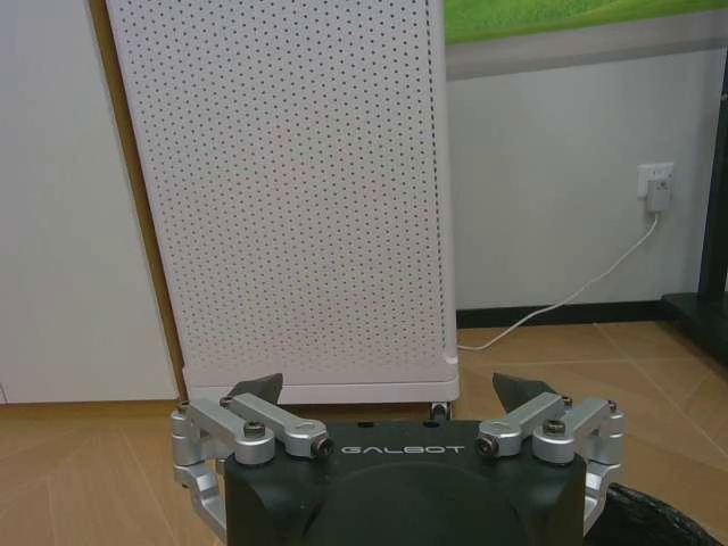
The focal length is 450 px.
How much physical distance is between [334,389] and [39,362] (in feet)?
2.062

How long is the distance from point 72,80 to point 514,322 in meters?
1.178

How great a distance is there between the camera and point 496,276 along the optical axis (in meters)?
1.280

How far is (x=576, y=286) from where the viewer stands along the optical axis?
49.58 inches

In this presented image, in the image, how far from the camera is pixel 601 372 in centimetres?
101.9

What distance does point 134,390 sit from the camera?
3.018ft

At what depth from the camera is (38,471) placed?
2.780 feet

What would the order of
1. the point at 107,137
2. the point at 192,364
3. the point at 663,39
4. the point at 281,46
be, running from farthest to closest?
the point at 663,39, the point at 192,364, the point at 107,137, the point at 281,46

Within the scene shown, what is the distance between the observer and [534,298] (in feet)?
4.213

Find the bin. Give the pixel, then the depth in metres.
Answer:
[651, 523], 0.327 metres

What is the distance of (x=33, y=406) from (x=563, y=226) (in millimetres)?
1401

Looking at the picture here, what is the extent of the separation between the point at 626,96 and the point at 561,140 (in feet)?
0.590

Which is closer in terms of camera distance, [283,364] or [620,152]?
[283,364]

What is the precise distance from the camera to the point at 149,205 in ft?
2.715

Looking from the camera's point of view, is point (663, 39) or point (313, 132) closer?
point (313, 132)

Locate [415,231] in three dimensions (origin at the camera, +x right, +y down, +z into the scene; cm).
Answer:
(8.7, -8.4, 76.9)

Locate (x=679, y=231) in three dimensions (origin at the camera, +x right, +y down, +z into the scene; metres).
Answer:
(0.842, -0.132, 1.182)

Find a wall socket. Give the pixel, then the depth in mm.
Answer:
(655,188), 1126 mm

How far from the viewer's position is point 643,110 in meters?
1.109
